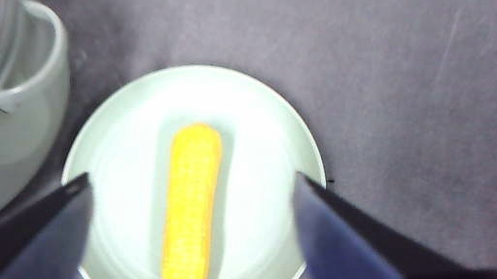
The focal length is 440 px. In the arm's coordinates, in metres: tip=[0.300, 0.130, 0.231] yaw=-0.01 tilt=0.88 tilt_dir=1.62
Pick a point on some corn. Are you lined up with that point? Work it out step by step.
Corn: at (197, 146)
Spot straight below the gripper: (210, 273)
Gap right in the picture ~ -0.008 m
Gap up in the picture ~ 0.086 m
Picture right, in the arm's axes = (cos(yaw), sin(yaw)) = (cos(-0.01), sin(-0.01)) = (1.000, -0.010)
Picture up, in the arm's axes = (-sin(yaw), cos(yaw)) = (0.010, 1.000)
Move = gap right * picture right + gap up * picture up = -0.008 * (1.000, -0.010) + 0.086 * (0.010, 1.000) = (-0.007, 0.086) m
Goal = tip + move = (0.300, 0.130) + (-0.007, 0.086) = (0.293, 0.216) m
Distance to move = sqrt((-0.007)**2 + 0.086**2) = 0.086 m
Lined up (within 0.02 m)? 0.086 >= 0.02, so no
